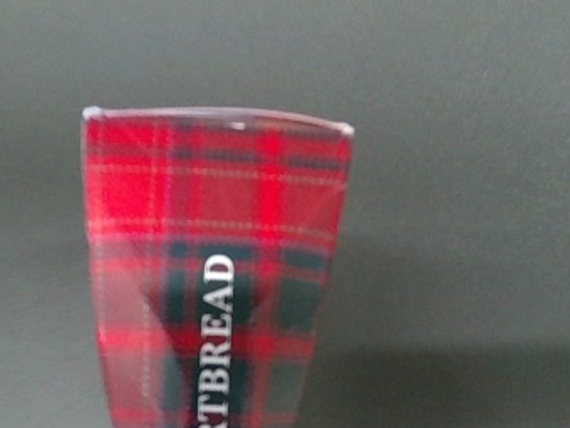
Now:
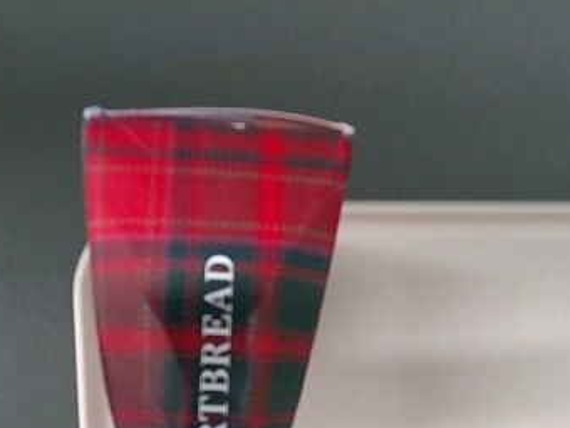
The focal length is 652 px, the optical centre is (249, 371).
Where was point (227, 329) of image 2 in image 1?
moved
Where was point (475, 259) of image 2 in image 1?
out of view
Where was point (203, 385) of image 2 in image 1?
moved
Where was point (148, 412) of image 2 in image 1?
moved
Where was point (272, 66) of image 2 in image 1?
out of view
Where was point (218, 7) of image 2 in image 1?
out of view
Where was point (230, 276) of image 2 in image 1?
moved
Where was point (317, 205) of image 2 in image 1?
moved
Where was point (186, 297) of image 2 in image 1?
moved
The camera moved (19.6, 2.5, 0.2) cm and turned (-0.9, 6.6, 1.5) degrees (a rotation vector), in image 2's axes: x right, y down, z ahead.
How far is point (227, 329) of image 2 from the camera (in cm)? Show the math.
Match in image 1: it moved, so can't triangulate
Depth ~ 10.3 cm
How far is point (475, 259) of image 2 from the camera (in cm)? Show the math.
Match in image 1: out of view, so can't triangulate
Depth ~ 27.2 cm
